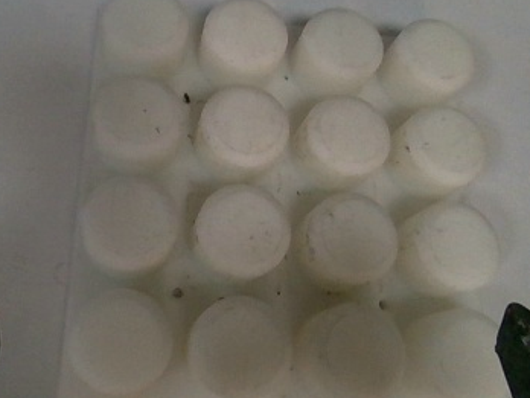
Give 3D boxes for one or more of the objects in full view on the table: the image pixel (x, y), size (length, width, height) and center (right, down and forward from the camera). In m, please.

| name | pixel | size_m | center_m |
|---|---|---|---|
| white silicone knobbed pad | [439, 150] | [0.028, 0.028, 0.016] | [0.054, -0.014, 0.208] |
| white silicone knobbed pad | [428, 61] | [0.030, 0.028, 0.015] | [0.056, -0.046, 0.221] |

